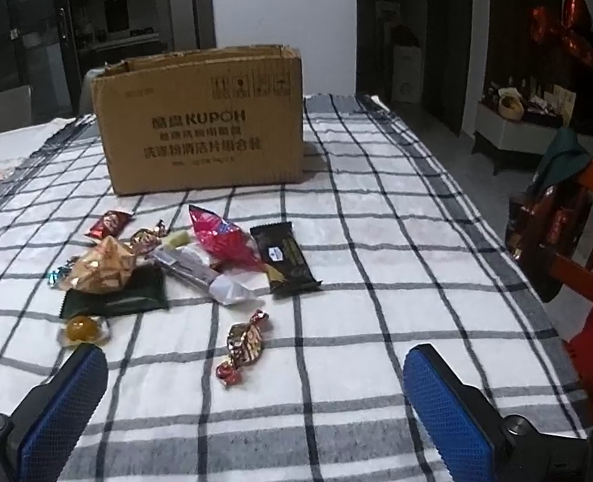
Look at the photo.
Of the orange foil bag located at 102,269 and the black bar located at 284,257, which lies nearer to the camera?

the orange foil bag

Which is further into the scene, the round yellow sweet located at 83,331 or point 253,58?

point 253,58

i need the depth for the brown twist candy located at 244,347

23.1 centimeters

